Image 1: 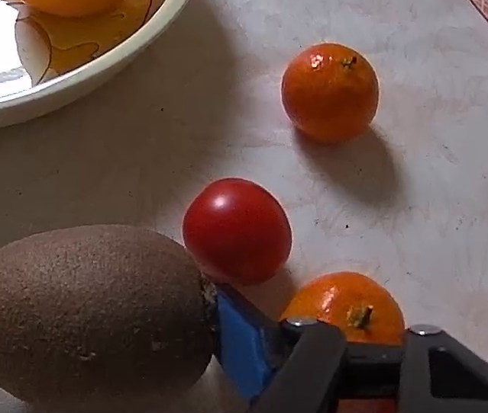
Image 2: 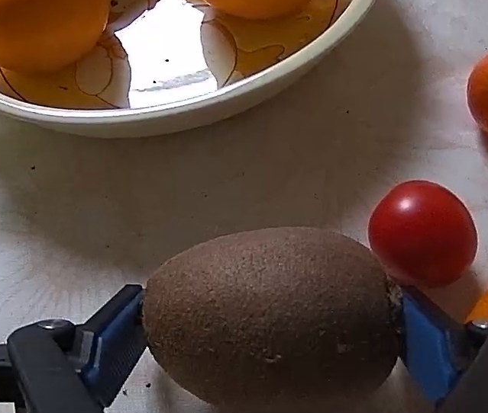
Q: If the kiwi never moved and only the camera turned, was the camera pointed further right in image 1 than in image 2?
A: yes
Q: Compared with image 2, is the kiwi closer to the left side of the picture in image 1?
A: yes
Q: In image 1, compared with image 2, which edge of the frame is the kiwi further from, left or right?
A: right
